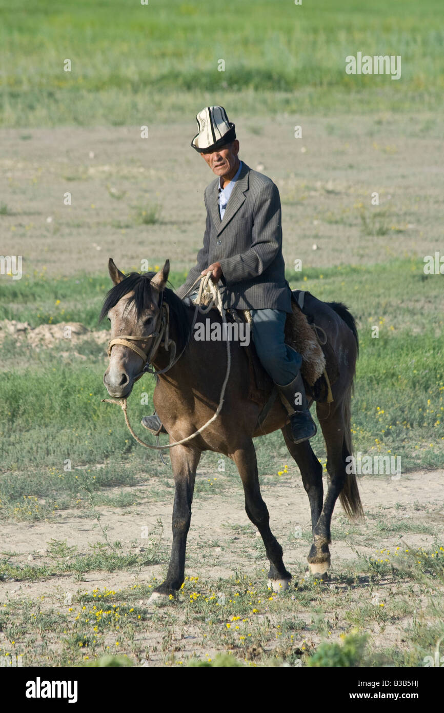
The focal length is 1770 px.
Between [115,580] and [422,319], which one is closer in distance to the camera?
[115,580]

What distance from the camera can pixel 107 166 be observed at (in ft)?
157

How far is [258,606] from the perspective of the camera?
38.0 feet

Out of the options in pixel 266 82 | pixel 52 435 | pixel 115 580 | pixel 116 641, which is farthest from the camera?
pixel 266 82

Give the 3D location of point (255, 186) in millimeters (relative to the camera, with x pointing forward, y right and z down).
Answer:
(11797, 220, -1132)

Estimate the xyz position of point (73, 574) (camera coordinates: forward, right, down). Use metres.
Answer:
(12.75, -1.07, 1.57)

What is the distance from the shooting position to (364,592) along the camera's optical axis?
12.1 meters

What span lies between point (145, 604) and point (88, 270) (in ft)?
72.7

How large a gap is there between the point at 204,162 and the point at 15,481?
32.2 metres

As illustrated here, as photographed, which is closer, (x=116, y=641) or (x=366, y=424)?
(x=116, y=641)

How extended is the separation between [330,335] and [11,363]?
1041 centimetres

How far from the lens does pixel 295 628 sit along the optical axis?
10.8 meters

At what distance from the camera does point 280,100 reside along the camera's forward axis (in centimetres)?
6137

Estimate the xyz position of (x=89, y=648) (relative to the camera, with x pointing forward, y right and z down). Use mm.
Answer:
(10273, -769, 1691)

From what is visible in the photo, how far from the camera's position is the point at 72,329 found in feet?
82.2

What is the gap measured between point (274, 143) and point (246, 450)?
134ft

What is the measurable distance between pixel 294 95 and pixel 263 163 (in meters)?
15.7

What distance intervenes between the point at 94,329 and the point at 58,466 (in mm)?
8196

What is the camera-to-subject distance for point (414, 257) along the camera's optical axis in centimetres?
3434

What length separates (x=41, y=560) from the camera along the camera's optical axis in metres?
13.3

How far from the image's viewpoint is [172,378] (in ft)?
36.7

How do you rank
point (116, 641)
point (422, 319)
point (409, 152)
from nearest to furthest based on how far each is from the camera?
point (116, 641)
point (422, 319)
point (409, 152)
